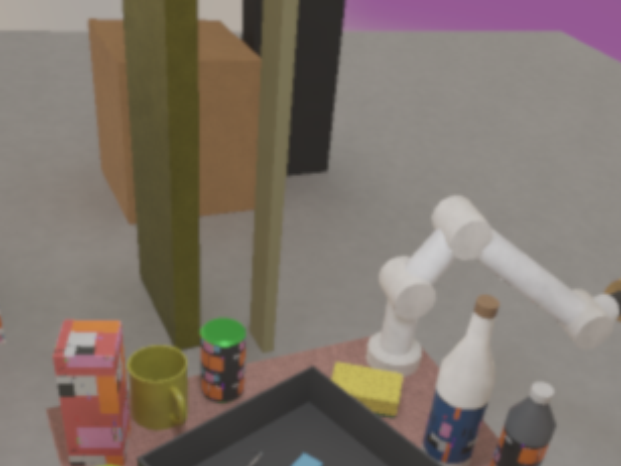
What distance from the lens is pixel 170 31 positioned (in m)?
1.940

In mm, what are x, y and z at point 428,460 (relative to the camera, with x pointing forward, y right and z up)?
(973, 161, -314)

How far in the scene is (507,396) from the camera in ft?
7.805

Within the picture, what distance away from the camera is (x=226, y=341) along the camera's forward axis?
1080mm

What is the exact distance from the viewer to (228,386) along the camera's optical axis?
1.120 meters

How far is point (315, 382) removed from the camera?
1.123m

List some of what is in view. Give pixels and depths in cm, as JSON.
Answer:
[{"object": "sponge", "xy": [369, 388], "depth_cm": 114.1}]

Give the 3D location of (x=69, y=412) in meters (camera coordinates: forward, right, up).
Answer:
(0.962, -0.304, -0.232)

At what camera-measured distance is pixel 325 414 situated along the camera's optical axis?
3.701 ft

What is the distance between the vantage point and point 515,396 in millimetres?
2382

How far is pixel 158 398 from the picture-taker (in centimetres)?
105.1

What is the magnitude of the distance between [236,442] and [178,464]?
0.328 feet
